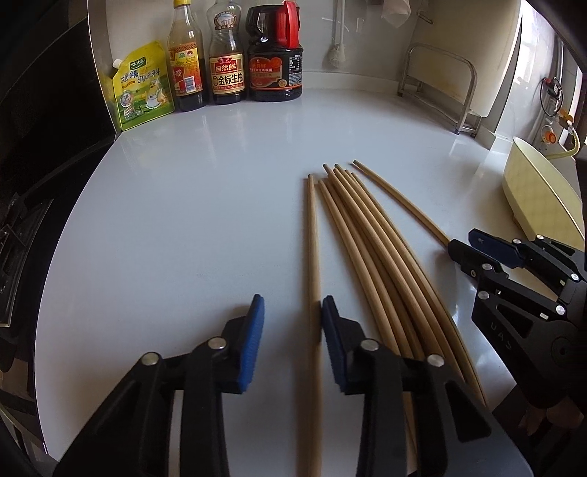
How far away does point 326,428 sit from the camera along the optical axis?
8.7 centimetres

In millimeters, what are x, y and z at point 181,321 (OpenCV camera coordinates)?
(-69, 47, 121)

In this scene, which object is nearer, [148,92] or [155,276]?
[155,276]

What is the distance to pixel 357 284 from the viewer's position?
138mm

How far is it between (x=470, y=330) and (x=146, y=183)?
327 mm

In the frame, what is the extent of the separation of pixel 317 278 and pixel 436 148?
0.963ft

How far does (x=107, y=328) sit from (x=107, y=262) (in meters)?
0.062

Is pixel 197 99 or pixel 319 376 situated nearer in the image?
pixel 319 376

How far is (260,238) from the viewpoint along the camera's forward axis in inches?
6.25

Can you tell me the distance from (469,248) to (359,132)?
216 millimetres

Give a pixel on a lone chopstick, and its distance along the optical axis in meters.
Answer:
[313,257], 0.146 meters

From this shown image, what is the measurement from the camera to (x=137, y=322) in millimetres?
117

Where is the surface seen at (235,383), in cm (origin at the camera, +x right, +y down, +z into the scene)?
(-1.9, 4.5, 6.1)

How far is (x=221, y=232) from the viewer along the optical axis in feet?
0.533

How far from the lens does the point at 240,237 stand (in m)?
0.160

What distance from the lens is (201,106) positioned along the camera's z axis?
33.8 centimetres

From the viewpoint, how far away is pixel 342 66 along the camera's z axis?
1.233 ft

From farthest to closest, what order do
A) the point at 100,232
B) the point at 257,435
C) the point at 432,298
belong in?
the point at 100,232
the point at 432,298
the point at 257,435
